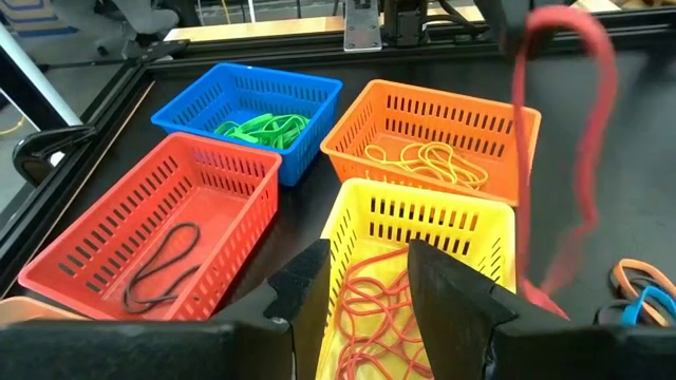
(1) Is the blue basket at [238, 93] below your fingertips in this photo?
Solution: No.
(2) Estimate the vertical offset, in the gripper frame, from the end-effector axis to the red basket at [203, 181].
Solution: It's 4.3cm down.
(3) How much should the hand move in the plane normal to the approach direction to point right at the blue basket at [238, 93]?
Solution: Move 13.0cm left and 3.0cm up.
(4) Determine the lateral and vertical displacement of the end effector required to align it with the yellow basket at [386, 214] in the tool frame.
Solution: It's 2.2cm right and 4.5cm down.
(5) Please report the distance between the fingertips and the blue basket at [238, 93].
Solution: I'd put it at 33.9cm.
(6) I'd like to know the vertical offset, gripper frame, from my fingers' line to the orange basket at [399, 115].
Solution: Moving 1.2cm up aligns it.
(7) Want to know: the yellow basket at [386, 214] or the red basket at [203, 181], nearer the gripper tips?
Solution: Should be the yellow basket.
